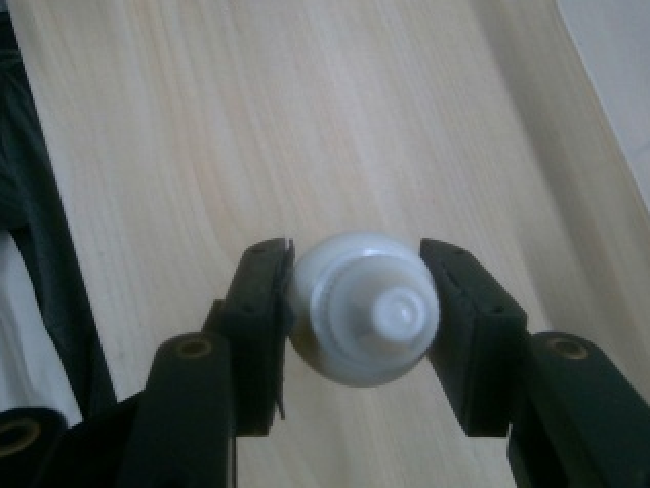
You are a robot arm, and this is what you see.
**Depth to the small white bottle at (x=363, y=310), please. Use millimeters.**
I'd say 78mm.

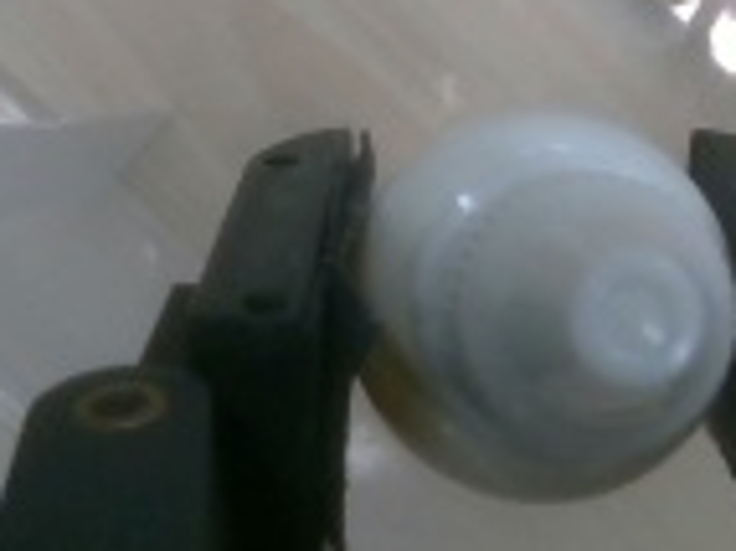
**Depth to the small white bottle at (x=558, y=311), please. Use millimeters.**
I'd say 80mm.

